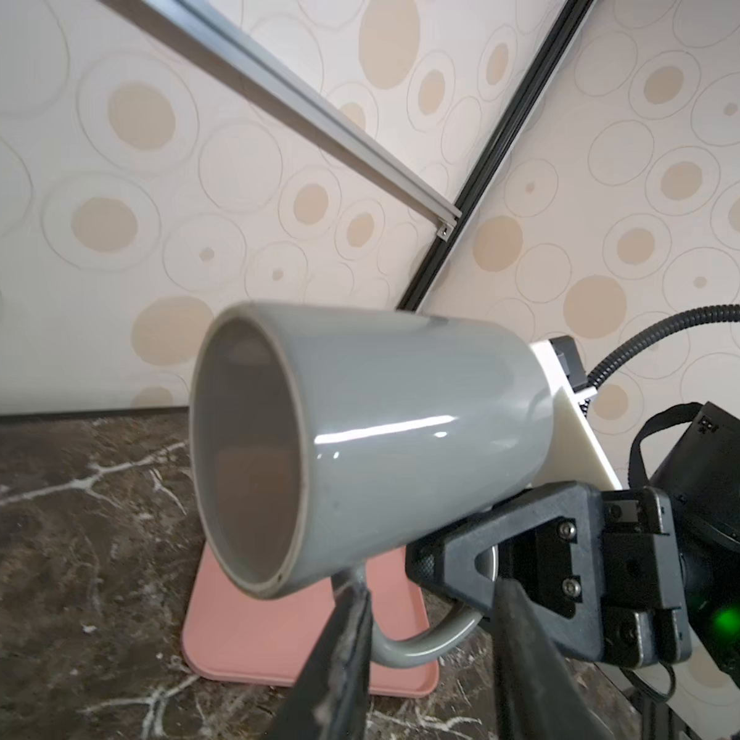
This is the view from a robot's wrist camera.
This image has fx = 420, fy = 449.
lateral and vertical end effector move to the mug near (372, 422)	left by 1.4 cm / up by 2.9 cm
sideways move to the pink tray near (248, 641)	left by 16.7 cm
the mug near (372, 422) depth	10.7 cm
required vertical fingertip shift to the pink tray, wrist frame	down by 29.6 cm
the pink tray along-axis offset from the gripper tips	18.0 cm
